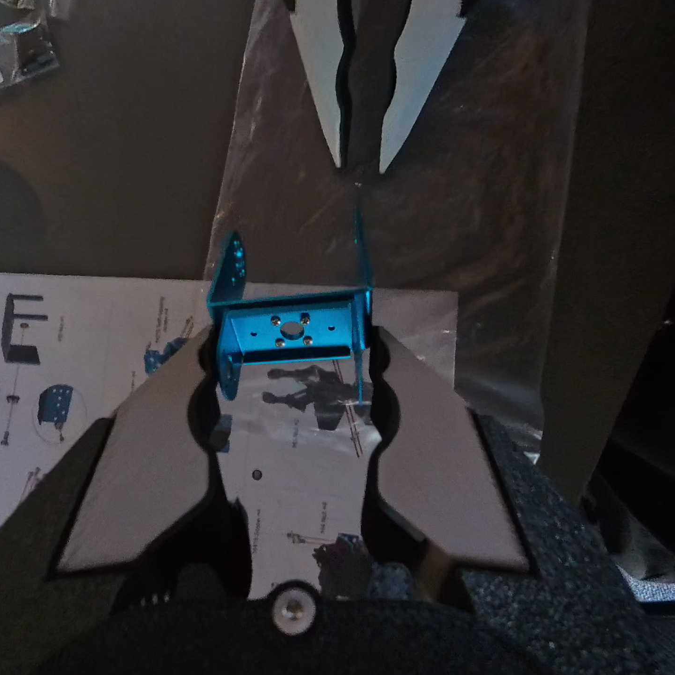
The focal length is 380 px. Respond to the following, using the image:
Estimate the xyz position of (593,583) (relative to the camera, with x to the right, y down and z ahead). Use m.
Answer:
(0.039, 0.038, 0.060)

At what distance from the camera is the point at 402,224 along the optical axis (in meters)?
0.206

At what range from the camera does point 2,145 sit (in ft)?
0.728

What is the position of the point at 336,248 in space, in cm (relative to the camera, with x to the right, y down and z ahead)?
(-0.2, -4.6, 20.5)

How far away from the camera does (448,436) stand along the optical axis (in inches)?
3.42

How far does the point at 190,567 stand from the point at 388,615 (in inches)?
1.20

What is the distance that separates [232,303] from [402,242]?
0.366 feet

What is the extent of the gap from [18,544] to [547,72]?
28.0 centimetres

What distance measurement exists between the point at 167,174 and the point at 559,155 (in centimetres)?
20.7

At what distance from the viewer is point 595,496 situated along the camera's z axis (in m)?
0.347

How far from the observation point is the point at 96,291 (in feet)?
0.674

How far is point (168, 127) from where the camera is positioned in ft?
0.721

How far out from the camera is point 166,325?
7.92 inches

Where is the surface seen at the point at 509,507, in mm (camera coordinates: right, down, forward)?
(31, 32, 72)

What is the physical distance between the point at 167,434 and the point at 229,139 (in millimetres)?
192

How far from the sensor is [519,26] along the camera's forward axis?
0.722ft

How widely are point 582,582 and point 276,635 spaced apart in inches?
1.88

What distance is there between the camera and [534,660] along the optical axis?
0.047 metres
